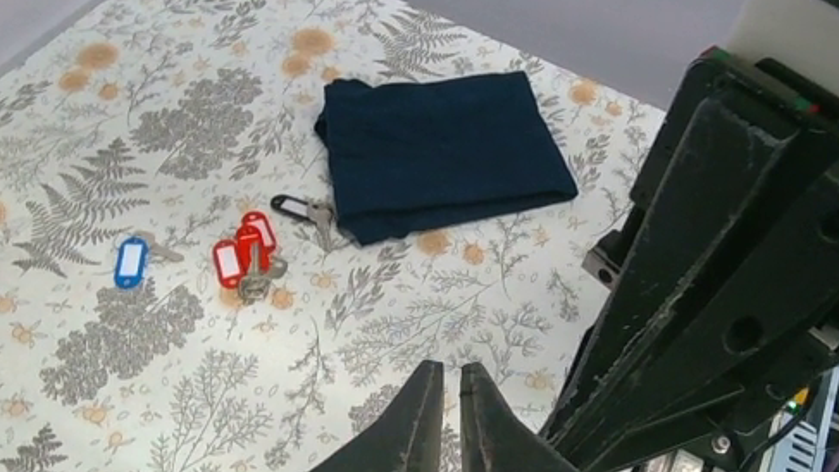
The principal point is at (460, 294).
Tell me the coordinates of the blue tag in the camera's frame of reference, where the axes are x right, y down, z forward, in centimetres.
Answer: (-27.9, -3.8, 57.4)
